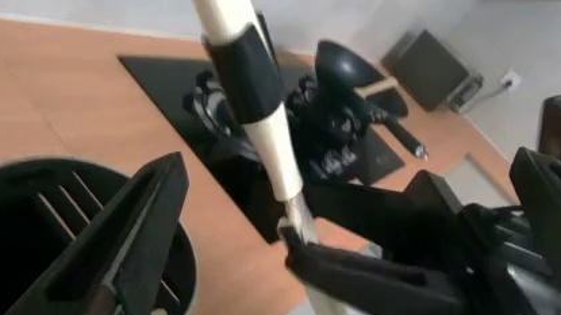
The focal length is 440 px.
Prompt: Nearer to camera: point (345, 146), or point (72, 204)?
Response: point (72, 204)

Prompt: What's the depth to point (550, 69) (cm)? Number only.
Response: 177.2

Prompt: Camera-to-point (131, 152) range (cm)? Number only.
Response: 63.2

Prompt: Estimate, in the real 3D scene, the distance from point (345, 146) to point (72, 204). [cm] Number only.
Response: 71.8

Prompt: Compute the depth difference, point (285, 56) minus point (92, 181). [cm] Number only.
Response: 97.1

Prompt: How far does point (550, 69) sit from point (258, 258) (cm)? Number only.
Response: 170.6

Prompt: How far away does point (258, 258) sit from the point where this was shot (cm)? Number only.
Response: 63.2

